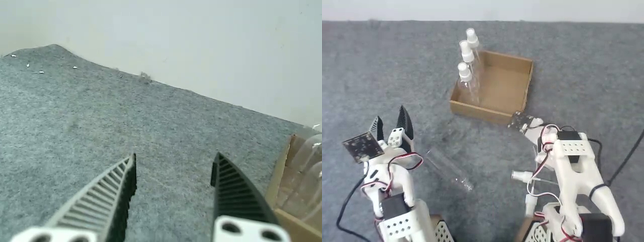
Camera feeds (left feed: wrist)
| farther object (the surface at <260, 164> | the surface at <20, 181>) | the surface at <260, 164> |
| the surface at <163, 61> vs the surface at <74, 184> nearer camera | the surface at <74, 184> |
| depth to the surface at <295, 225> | 0.22 meters |
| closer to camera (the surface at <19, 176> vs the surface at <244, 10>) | the surface at <19, 176> |
